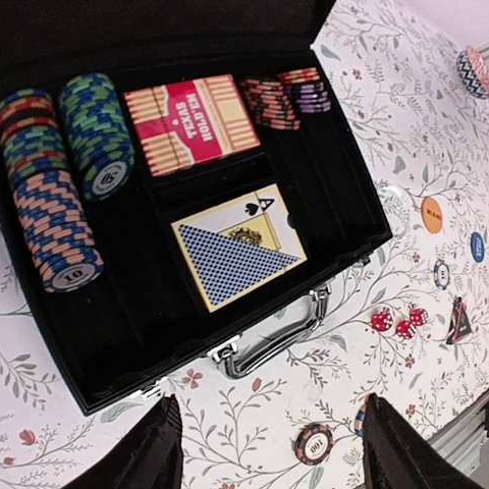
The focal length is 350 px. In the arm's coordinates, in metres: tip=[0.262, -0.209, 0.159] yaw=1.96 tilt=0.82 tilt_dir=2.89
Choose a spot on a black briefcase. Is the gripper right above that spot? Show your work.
Black briefcase: pixel (128, 328)
Where the gripper would land: (164, 356)
Offset right in the picture: about -0.020 m
Offset up in the picture: about 0.016 m
Picture right, in the arm's axes = (cos(yaw), sin(yaw)) = (cos(1.96), sin(1.96)) = (-0.379, 0.925)
Picture up, in the arm's axes = (-sin(yaw), cos(yaw)) = (-0.925, -0.379)
Move = offset right * picture right + offset up * picture up = -0.020 * (-0.379, 0.925) + 0.016 * (-0.925, -0.379) = (-0.007, -0.025) m
New position = tip + move = (0.262, -0.209) + (-0.007, -0.025) = (0.255, -0.234) m
Distance to move = sqrt((-0.007)^2 + (-0.025)^2) = 0.026 m
Lined up (within 0.02 m)? 0.026 >= 0.02, so no
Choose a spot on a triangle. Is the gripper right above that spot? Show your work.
Triangle: pixel (230, 265)
Where the gripper would land: (164, 356)
Offset right in the picture: about 0.048 m
Offset up in the picture: about 0.059 m
Picture right, in the arm's axes = (cos(yaw), sin(yaw)) = (cos(1.96), sin(1.96)) = (-0.379, 0.925)
Picture up, in the arm's axes = (-sin(yaw), cos(yaw)) = (-0.925, -0.379)
Move = offset right * picture right + offset up * picture up = 0.048 * (-0.379, 0.925) + 0.059 * (-0.925, -0.379) = (-0.073, 0.022) m
New position = tip + move = (0.262, -0.209) + (-0.073, 0.022) = (0.189, -0.187) m
Distance to move = sqrt((-0.073)^2 + 0.022^2) = 0.076 m
Lined up (within 0.02 m)? 0.076 >= 0.02, so no
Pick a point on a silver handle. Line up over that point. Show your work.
Silver handle: pixel (239, 366)
Where the gripper would land: (164, 356)
Offset right in the picture: about 0.067 m
Offset up in the picture: about -0.014 m
Picture right, in the arm's axes = (cos(yaw), sin(yaw)) = (cos(1.96), sin(1.96)) = (-0.379, 0.925)
Picture up, in the arm's axes = (-sin(yaw), cos(yaw)) = (-0.925, -0.379)
Move = offset right * picture right + offset up * picture up = 0.067 * (-0.379, 0.925) + (-0.014) * (-0.925, -0.379) = (-0.012, 0.067) m
New position = tip + move = (0.262, -0.209) + (-0.012, 0.067) = (0.250, -0.142) m
Distance to move = sqrt((-0.012)^2 + 0.067^2) = 0.068 m
Lined up before the move (within 0.02 m)? 0.068 >= 0.02, so no
